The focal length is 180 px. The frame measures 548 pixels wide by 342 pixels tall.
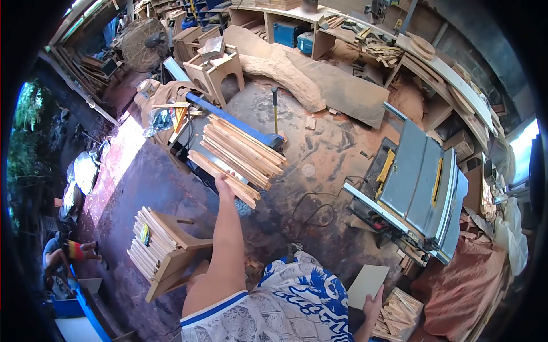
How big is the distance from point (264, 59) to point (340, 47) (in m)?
1.356

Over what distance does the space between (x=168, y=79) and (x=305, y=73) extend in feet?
6.704

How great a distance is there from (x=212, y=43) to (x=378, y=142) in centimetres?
213.2

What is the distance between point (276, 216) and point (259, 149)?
95.8cm

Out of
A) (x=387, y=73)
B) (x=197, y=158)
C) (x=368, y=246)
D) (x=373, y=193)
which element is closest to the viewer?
(x=197, y=158)

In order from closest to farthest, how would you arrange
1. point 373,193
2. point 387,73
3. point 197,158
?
point 197,158 → point 373,193 → point 387,73

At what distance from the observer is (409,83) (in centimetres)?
144.9

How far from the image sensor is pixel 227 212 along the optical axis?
54.0 centimetres

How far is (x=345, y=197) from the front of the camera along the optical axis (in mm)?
1632

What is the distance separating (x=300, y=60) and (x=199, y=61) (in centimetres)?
123.9

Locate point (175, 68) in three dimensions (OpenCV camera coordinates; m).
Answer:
(-1.112, -1.233, 1.420)

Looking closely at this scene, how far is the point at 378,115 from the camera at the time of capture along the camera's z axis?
1.531 meters

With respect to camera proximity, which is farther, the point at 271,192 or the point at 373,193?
the point at 271,192

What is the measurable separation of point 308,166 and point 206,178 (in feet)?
3.161

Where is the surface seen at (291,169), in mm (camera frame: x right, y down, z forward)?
(151, -90, 1652)

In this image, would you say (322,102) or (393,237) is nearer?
(393,237)

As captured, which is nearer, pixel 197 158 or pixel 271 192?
pixel 197 158

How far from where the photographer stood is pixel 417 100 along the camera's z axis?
4.441 feet

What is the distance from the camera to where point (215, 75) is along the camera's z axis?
1500mm

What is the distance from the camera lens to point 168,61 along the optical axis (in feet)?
4.286

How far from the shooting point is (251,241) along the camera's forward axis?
1.479 metres

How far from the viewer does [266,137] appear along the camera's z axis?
2.361ft

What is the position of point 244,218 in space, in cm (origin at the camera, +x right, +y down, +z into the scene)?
(-27.4, 34.9, 150.8)
